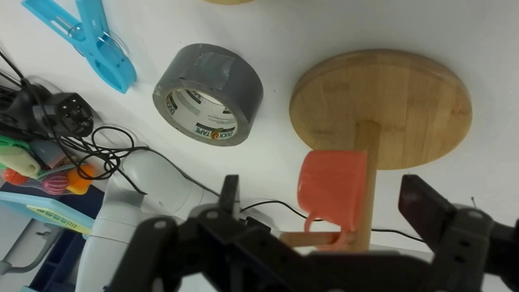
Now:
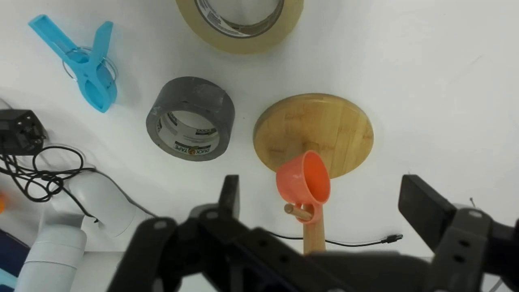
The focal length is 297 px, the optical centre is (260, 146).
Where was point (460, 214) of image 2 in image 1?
on the gripper
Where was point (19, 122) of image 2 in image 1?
[64, 106]
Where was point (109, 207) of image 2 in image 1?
[163, 185]
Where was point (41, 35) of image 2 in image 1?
[36, 15]
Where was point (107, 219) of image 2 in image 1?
[162, 196]
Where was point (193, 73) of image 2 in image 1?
[201, 38]
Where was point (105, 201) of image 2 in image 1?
[157, 179]
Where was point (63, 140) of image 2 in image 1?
[112, 120]
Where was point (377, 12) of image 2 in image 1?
out of view
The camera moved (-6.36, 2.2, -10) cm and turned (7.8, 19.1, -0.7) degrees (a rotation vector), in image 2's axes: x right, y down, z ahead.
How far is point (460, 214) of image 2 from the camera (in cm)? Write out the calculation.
In image 1: it moves with the camera, so can't triangulate
Estimated depth ≈ 11.5 cm
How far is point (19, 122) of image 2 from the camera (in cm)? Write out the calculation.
In image 1: (64, 106)
Lens distortion: small
Corrected for the turn = (64, 106) rotated by (-7.8, -19.1, 0.7) degrees = (-122, 136)
Disparity in x = -122 - 19 = -141 px
Pixels from centre = -122 - 260 = -382 px
Depth = (focal length × move right - pixels from centre × move ahead) / disparity = (297 × (-6.36) - (-382) × (-10)) / (-141) = (-1888.92 - 3820) / (-141) = -5708.92 / (-141) = 40.5 cm
